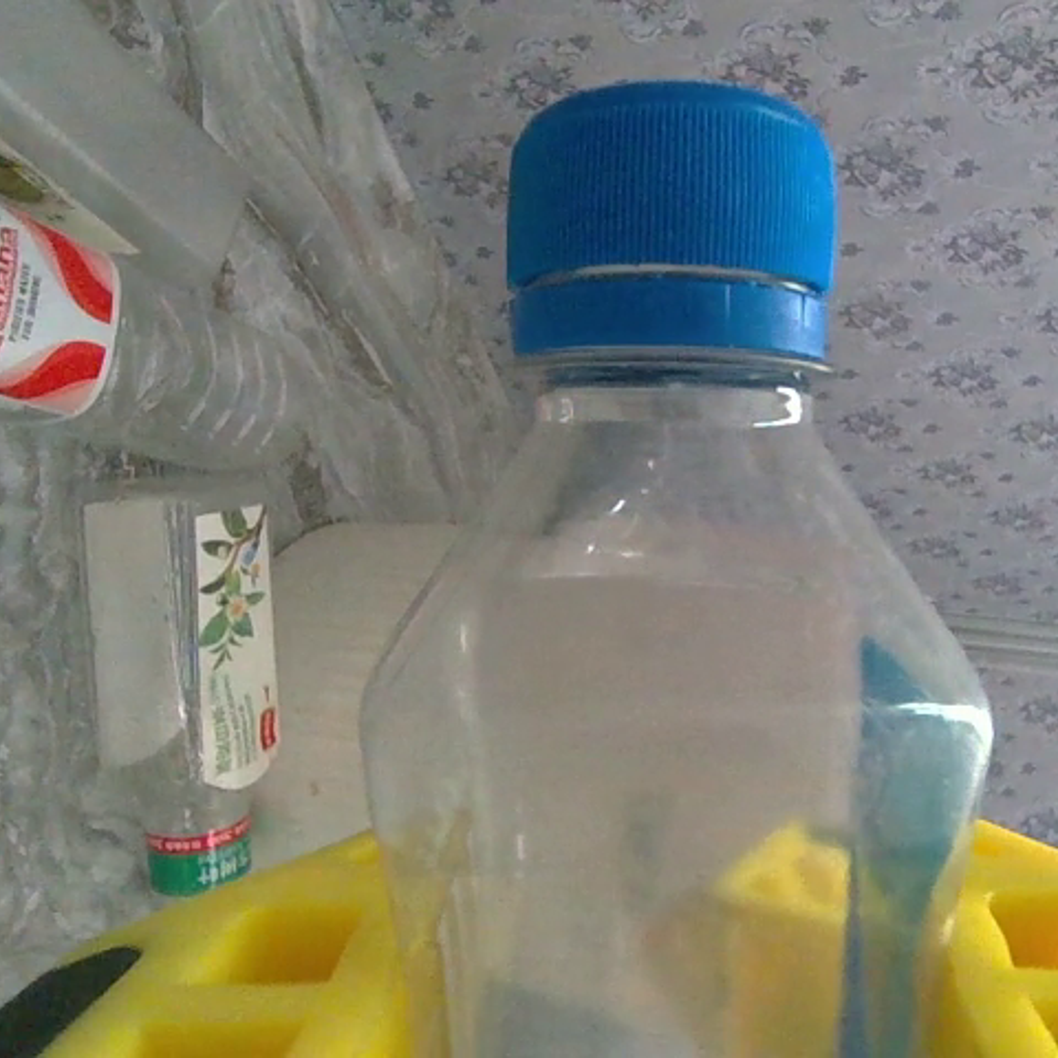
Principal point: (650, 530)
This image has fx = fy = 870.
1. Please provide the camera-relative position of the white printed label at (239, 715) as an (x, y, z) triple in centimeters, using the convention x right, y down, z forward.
(-17.0, 7.6, 35.5)
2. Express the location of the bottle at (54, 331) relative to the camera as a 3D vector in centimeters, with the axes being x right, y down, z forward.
(-18.2, -6.1, 26.1)
